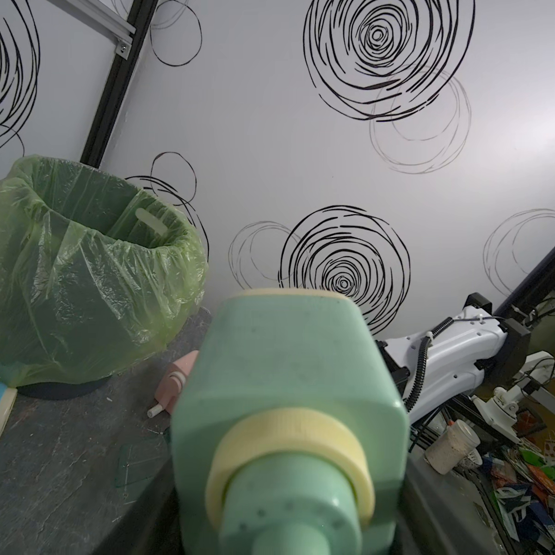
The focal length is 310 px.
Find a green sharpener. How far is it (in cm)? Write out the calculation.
Pixel: (291, 383)
Opposite edges: (171, 421), (409, 421)
Size in the image = 409 - 171 = 238 px
Actual size: about 5.4 cm
Depth = focal length * actual size / size in the image = 310 * 5.4 / 238 = 7.0 cm
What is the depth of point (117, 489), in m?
0.37
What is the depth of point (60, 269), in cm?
28.4
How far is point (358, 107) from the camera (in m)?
0.66
